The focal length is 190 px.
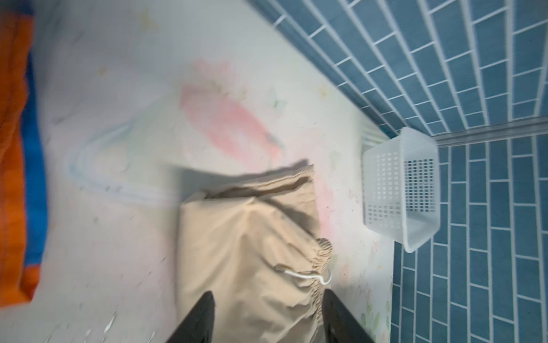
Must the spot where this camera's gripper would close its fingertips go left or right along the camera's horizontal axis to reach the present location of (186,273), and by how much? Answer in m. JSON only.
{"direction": "left", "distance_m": 0.098}

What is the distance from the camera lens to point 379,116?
0.588m

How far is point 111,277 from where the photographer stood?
19.4 cm

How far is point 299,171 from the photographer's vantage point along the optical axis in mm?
374

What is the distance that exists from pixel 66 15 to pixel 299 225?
37.8 cm

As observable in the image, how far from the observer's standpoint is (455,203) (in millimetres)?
605

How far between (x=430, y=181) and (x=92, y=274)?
840mm

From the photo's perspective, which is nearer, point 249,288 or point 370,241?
point 249,288

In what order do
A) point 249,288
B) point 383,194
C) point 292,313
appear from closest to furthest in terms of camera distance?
point 249,288 < point 292,313 < point 383,194

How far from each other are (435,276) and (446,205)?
8.56 inches

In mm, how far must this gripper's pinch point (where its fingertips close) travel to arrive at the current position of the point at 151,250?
180

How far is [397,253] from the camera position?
2.318ft

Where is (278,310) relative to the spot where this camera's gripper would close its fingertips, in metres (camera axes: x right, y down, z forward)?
(0.016, 0.114, 0.176)

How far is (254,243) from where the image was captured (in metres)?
0.276

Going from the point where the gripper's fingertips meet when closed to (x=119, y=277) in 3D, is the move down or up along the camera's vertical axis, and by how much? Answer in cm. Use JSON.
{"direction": "down", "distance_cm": 3.8}

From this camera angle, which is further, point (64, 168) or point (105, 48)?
point (105, 48)

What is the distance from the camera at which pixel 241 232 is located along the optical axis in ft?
0.882

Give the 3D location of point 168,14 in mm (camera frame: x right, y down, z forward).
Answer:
(-121, -194, 235)

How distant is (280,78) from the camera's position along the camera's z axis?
1.169 feet

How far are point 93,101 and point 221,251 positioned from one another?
0.666ft

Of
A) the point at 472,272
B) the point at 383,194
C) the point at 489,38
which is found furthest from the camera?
the point at 472,272

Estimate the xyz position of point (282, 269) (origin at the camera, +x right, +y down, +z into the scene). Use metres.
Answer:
(0.023, 0.119, 0.290)

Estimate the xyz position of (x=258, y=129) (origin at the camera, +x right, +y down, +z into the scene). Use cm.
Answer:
(-1.5, -8.5, 31.9)

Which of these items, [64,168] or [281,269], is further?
[281,269]

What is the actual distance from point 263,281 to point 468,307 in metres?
0.693

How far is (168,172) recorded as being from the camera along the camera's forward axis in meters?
0.230

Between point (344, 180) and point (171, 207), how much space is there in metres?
0.407
